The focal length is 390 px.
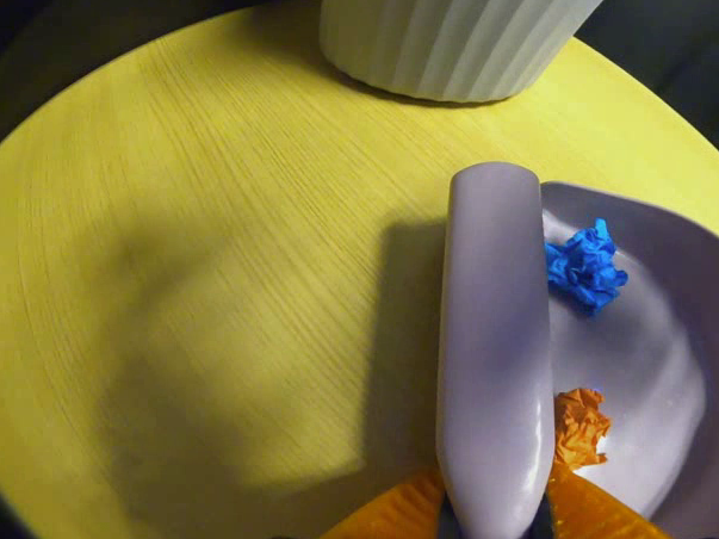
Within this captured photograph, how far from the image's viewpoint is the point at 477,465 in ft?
0.288

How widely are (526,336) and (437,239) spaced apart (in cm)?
9.8

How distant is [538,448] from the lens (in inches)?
3.38

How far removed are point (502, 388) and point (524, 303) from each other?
1.21 inches

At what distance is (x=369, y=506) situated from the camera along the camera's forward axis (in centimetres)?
9.7

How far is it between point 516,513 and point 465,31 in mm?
244

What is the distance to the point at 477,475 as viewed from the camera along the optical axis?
87 millimetres

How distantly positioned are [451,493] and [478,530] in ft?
0.050

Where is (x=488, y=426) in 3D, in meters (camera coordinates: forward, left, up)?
(0.092, -0.033, -0.049)

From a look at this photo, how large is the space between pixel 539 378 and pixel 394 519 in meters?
0.065

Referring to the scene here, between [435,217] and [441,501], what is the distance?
0.152 meters

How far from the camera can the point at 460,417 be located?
0.097 m

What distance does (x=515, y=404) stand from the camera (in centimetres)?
9.3

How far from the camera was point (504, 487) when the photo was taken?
0.271 ft

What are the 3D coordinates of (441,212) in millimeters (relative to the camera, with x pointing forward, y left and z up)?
(198, -43, 35)

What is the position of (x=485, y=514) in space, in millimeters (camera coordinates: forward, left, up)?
(81, -28, -77)

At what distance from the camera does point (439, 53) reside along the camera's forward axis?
7.43 inches

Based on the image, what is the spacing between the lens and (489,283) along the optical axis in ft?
0.374
